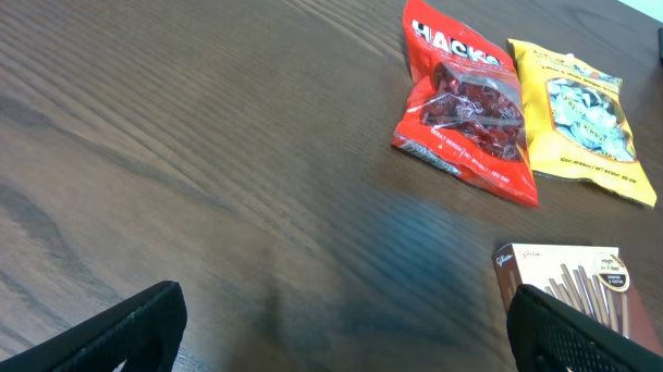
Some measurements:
the yellow packet at 577,127 horizontal side vs hand: Right
gripper advance to level with the yellow packet at 577,127: 187 millimeters
